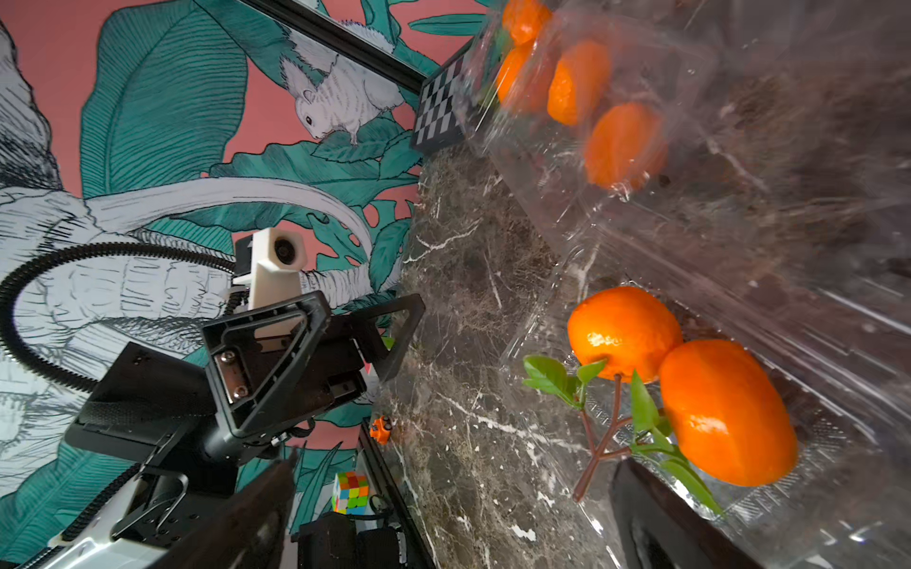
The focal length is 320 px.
What's the planar correction from the current tool axis to the brown stem seen at (583, 484)?

Right 10.0 centimetres, then down 14.4 centimetres

Compared with the jaws, is the orange seen at (726, 411) on the left or the right?

Right

Along the direction of approach, how far does the orange seen at (726, 411) lie ahead of the tips?

4.3 centimetres

would 17 centimetres of forward travel leave the gripper short of the brown stem seen at (583, 484)
Reply YES or NO.

NO

